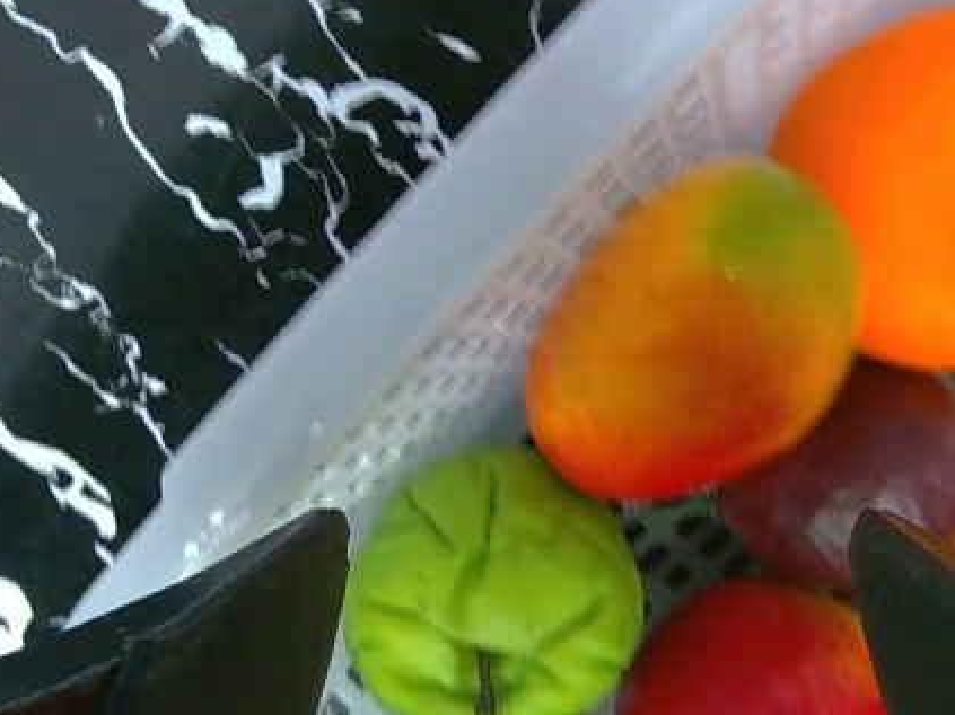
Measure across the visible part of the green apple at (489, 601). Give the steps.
Actual span ≈ 6.4 cm
Endpoints: (379, 519), (610, 692)
Span in pixels = √((610 − 379)² + (692 − 519)²) = 289 px
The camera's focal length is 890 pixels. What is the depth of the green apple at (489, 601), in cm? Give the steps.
Depth = focal length × actual span ÷ span in pixels = 890 × 6.4 ÷ 289 = 19.7 cm
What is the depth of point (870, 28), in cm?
17.5
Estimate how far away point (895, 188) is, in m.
0.170
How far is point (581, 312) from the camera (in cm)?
16.1
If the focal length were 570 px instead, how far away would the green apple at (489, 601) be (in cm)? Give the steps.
Depth = focal length × actual span ÷ span in pixels = 570 × 6.4 ÷ 289 = 12.6 cm
